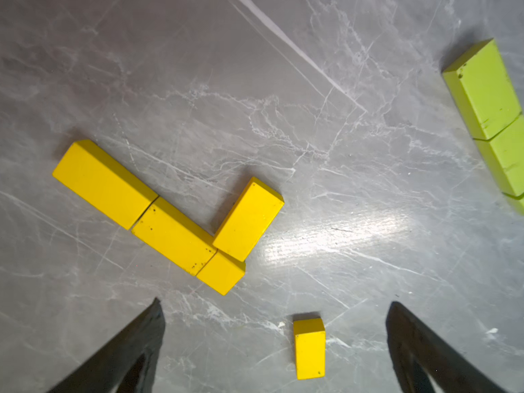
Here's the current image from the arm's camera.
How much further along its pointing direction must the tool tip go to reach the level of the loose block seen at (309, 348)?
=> Approx. 0.071 meters.
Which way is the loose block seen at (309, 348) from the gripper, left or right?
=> Right for the loose block seen at (309, 348).
